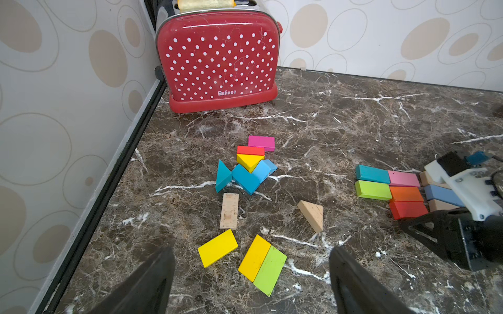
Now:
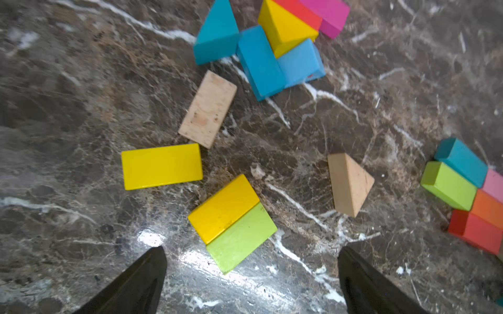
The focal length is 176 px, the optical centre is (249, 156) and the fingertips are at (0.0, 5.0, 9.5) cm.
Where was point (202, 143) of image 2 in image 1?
[232, 227]
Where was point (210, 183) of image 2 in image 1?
[242, 248]
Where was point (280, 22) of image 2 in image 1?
[246, 160]
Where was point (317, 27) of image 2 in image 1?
[263, 152]
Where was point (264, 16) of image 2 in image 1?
[239, 159]
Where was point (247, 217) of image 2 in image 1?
[268, 256]
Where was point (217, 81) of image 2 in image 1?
[229, 195]
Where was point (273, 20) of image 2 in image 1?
[243, 160]
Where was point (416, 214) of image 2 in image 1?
[366, 215]
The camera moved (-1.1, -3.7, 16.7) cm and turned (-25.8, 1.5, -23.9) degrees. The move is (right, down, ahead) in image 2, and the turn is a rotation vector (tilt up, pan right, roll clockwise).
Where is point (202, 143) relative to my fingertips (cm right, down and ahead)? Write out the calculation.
Same point in image 1: (232, 227)
Lens distortion: small, but non-square pixels can throw off triangulation
Depth ≈ 15.3 cm
Right of the camera = (x − centre x) × depth ÷ focal length = (202 − 249) × 15.3 ÷ 176 = -4.1 cm
Down from the camera = (y − centre y) × depth ÷ focal length = (143 − 156) × 15.3 ÷ 176 = -1.1 cm
Offset = (right, down, depth) − fingertips = (-4.1, -1.1, 15.3) − (0.0, 5.0, 9.5) = (-4.1, -6.1, 5.8) cm
Would the fingertips close on that exact spot? no
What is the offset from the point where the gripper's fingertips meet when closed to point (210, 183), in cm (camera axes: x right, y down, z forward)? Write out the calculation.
Same point in image 1: (242, 248)
Lens distortion: small, but non-square pixels can throw off triangulation
Depth ≈ 16.8 cm
Right of the camera ≈ -3.7 cm
Down from the camera ≈ 2.4 cm
Offset = (right, down, depth) − fingertips = (-3.7, 2.4, 16.8) − (0.0, 5.0, 9.5) = (-3.7, -2.6, 7.3) cm
Would the fingertips close on that exact spot? no
